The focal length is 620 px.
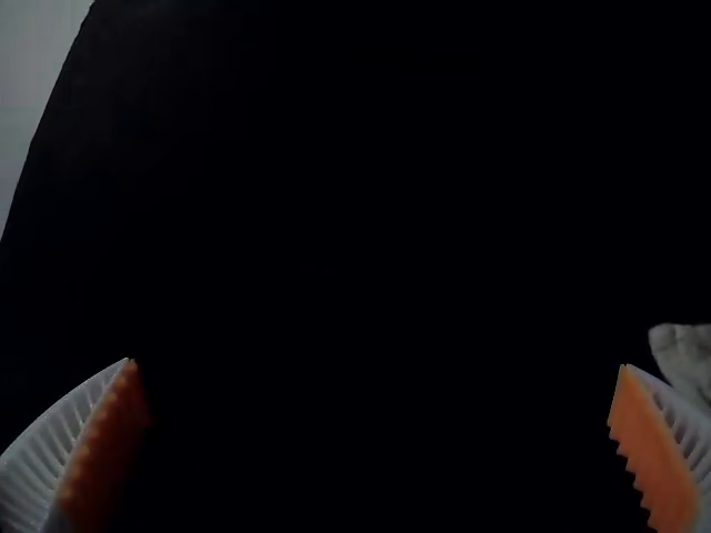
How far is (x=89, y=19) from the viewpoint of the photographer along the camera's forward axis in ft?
1.560

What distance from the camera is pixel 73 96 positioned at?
392mm

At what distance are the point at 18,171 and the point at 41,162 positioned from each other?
0.026 metres

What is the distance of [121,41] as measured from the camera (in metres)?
0.438

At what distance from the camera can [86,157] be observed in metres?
0.346

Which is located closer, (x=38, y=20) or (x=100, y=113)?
(x=100, y=113)

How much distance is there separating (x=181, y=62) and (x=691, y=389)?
393 mm

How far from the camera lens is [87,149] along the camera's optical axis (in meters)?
0.351

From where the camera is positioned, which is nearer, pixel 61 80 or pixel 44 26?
pixel 61 80

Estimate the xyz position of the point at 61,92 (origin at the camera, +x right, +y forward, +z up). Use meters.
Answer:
(-0.253, 0.398, 0.145)

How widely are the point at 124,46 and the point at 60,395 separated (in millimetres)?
315

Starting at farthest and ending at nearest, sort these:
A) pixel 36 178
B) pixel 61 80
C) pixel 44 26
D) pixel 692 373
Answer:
pixel 44 26, pixel 61 80, pixel 36 178, pixel 692 373

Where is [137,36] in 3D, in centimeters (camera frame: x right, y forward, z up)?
(-20.7, 44.0, 20.4)

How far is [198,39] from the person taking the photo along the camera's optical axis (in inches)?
16.76

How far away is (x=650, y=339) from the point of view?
26.0 centimetres

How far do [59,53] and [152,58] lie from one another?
133mm

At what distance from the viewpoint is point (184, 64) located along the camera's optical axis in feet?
1.324

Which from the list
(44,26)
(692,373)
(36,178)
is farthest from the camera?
(44,26)

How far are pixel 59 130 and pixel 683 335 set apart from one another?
0.410 m

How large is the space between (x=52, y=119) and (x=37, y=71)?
0.380 ft

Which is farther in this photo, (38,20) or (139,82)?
(38,20)

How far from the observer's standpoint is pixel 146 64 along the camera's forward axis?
0.409 m

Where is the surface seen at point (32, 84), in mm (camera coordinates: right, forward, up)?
(-305, 423, 168)
